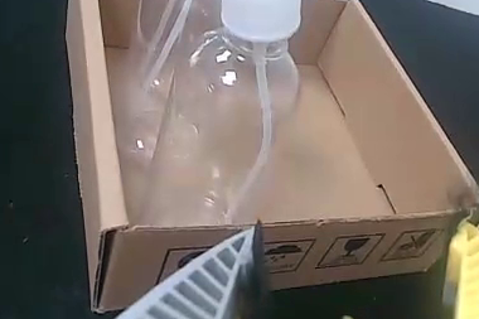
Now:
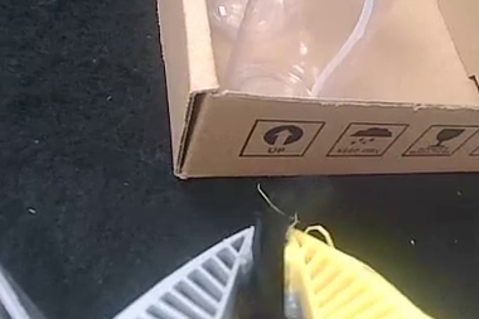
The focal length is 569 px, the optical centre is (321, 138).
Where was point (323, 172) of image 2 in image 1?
hidden
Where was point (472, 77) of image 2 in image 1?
[379, 186]
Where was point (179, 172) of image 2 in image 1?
[96, 307]
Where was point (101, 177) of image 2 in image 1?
out of view
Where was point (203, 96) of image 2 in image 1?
[113, 233]
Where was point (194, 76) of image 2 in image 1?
[105, 214]
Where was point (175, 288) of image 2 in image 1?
on the gripper
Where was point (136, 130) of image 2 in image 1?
[52, 269]
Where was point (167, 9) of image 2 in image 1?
[81, 150]
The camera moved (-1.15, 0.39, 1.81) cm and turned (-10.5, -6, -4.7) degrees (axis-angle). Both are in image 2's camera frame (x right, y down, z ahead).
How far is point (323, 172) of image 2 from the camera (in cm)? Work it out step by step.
In image 1: hidden, so can't triangulate
Depth: about 22.0 cm
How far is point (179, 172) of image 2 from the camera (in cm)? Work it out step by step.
In image 1: (96, 307)
Lens distortion: small
Corrected for the turn = (96, 307) rotated by (10.5, 6, 4.7) degrees = (161, 179)
Parallax in x = 161 - 179 = -18 px
Pixels from centre = 161 - 321 = -160 px
Depth = (focal length * move right - pixels from centre * move ahead) / parallax = (569 * (-1.15) - (-160) * 1.81) / (-18) = (-654.35 - (-289.6)) / (-18) = -364.75 / (-18) = 20.3 cm
